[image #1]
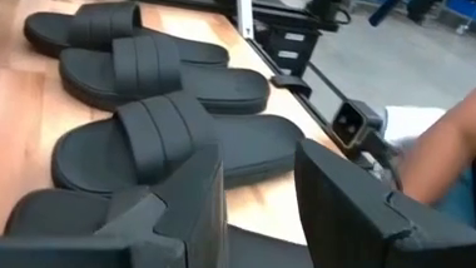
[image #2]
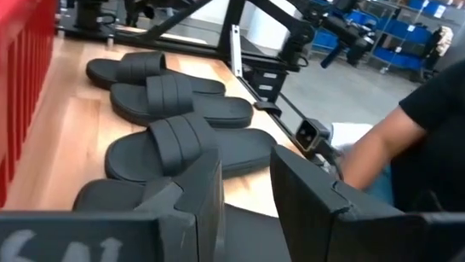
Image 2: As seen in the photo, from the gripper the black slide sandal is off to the left.
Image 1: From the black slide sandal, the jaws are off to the right as seen in the photo.
